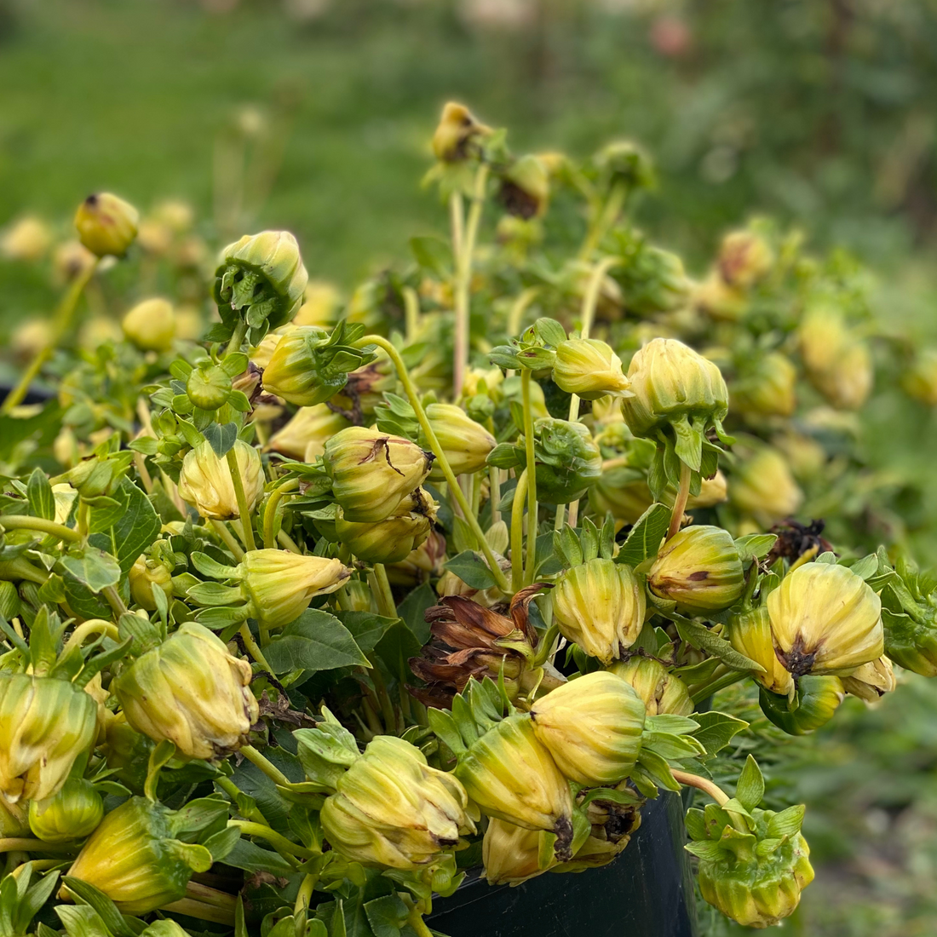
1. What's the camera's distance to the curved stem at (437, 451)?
Close to 55.0 cm.
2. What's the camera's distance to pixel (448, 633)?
Close to 53.9 cm.
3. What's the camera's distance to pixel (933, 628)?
Close to 54.0 cm.
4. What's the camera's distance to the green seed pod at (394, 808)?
Close to 47.8 cm.
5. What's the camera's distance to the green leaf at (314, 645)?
Close to 53.3 cm.
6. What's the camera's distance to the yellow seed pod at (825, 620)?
Close to 50.6 cm.
